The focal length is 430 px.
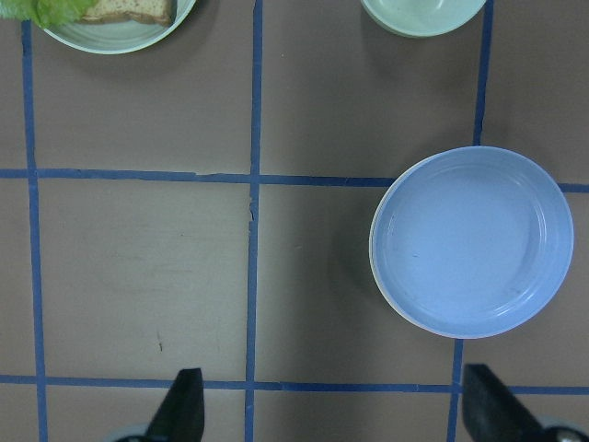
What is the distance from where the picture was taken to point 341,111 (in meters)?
0.463

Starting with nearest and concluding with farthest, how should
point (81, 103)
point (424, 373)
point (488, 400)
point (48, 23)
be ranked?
1. point (488, 400)
2. point (48, 23)
3. point (81, 103)
4. point (424, 373)

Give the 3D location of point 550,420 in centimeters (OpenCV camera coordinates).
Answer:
(30.5, 23.7, 51.0)

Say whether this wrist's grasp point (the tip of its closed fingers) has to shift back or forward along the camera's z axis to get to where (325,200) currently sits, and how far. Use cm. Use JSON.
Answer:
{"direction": "forward", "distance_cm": 31.4}

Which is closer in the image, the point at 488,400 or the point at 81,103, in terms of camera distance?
the point at 488,400

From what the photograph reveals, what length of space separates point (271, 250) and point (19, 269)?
0.283m

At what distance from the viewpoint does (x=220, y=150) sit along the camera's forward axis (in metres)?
0.465

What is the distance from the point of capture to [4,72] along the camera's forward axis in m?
0.451

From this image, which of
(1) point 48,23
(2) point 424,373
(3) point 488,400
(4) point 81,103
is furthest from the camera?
(2) point 424,373

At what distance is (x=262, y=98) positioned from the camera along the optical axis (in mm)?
459

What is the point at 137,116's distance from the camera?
459 millimetres

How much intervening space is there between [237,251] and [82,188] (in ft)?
0.601

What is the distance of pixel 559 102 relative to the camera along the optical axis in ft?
1.529

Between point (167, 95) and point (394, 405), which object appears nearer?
point (167, 95)

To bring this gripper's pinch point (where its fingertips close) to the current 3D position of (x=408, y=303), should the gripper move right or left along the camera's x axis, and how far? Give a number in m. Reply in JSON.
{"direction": "right", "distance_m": 0.111}

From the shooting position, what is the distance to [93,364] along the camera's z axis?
1.611 feet

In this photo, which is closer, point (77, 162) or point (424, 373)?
point (77, 162)

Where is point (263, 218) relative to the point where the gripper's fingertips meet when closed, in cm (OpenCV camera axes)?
(-4.9, -6.2, 31.5)

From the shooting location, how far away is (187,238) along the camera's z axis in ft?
1.560

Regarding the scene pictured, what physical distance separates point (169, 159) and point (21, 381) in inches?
12.30

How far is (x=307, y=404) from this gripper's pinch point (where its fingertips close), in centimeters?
37.4

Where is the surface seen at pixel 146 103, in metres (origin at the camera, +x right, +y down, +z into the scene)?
(-0.161, -0.128, 0.458)

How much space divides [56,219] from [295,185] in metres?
0.267

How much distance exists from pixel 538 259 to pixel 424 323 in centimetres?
14.6

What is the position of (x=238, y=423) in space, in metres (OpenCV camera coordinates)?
(-0.068, 0.235, 0.500)

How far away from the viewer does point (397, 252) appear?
47.5cm

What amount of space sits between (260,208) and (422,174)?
0.178m
